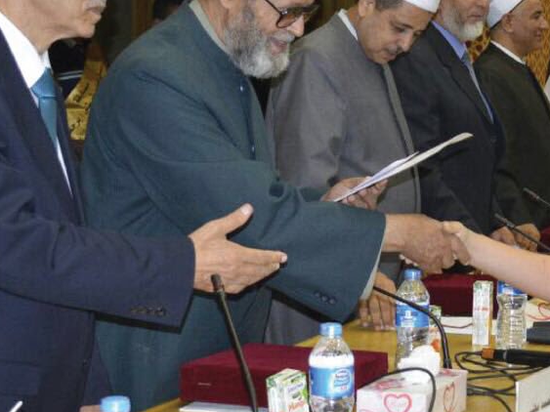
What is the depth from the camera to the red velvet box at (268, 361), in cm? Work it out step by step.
Edge pixels: (179, 372), (388, 372)
Actual span across the view ≈ 33.6 cm
Span in pixels = 388 - 179 = 209 px
Focal length ≈ 1290 px
Distance from the camera = focal length · actual span / span in pixels = 1290 · 33.6 / 209 = 207.4 cm
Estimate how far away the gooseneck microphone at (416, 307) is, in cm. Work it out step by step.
Edge pixels: (377, 287), (452, 365)
Actual span across the view ≈ 19.6 cm
Span in pixels = √((452 - 377)² + (365 - 287)²) = 108 px
Distance from the camera = focal length · actual span / span in pixels = 1290 · 19.6 / 108 = 234.1 cm
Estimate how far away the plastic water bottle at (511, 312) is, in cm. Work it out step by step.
Edge pixels: (506, 283), (506, 349)
Actual span across the view ≈ 13.7 cm
Span in pixels = 349 - 283 = 66 px
Distance from the camera = focal length · actual span / span in pixels = 1290 · 13.7 / 66 = 267.8 cm
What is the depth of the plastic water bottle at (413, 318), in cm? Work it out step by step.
Edge pixels: (406, 267), (408, 356)
Actual span across the view ≈ 16.4 cm
Span in pixels = √((408 - 406)² + (356 - 267)²) = 89 px
Distance from the camera = focal length · actual span / span in pixels = 1290 · 16.4 / 89 = 237.7 cm
